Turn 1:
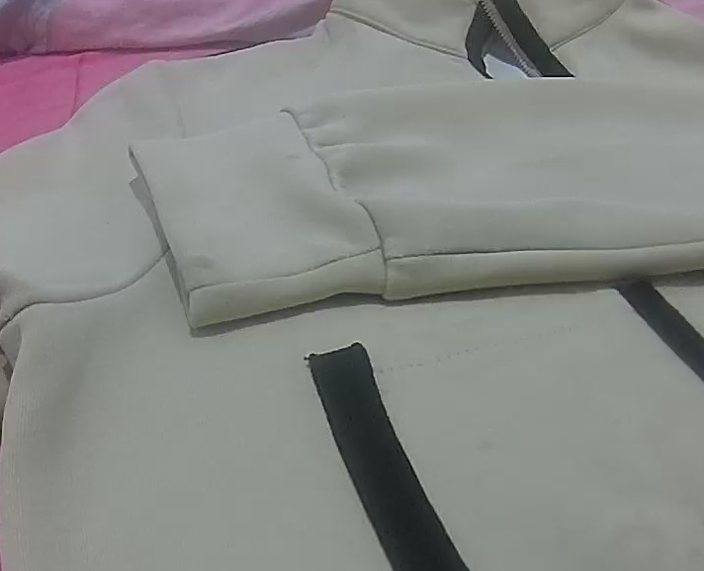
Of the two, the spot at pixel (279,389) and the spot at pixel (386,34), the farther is the spot at pixel (386,34).
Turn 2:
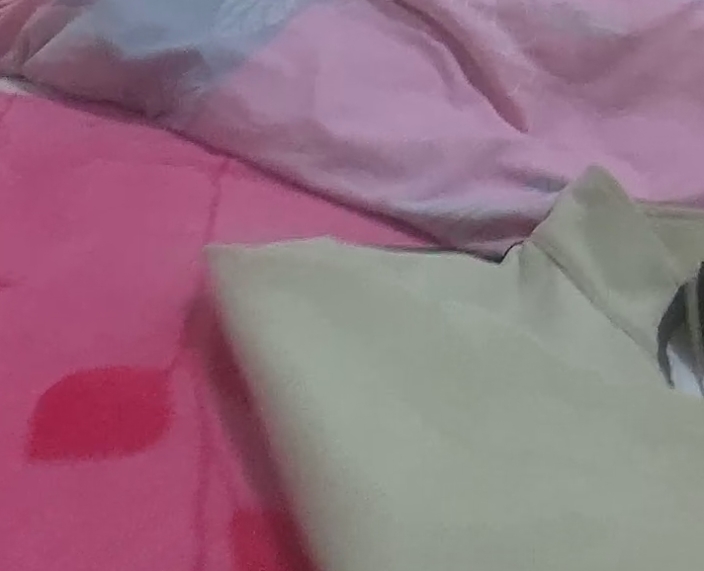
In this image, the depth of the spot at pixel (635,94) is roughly 46.1 cm.
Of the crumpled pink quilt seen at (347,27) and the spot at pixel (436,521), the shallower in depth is the spot at pixel (436,521).
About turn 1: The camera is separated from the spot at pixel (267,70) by 38.3 cm.
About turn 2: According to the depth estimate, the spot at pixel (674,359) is 35.8 cm from the camera.
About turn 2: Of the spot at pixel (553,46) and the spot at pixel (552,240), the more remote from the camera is the spot at pixel (553,46).
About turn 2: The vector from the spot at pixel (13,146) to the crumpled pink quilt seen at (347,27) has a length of 20.7 cm.
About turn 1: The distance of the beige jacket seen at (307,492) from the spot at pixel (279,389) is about 3.8 cm.
